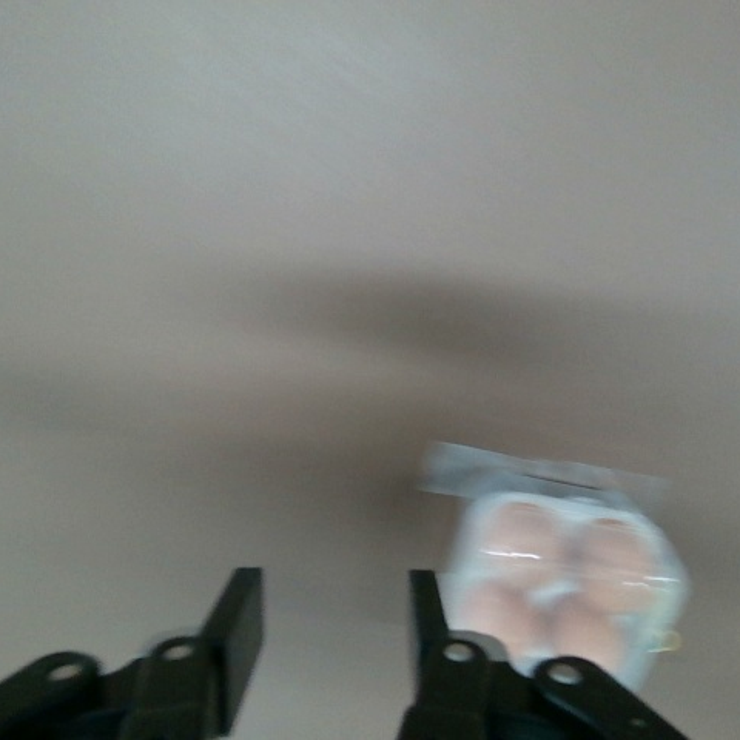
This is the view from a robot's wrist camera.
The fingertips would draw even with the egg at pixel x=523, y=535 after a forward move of 130 mm.
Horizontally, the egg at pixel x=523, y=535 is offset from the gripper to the right.
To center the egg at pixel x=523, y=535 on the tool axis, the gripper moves 85 mm to the right and 28 mm down.
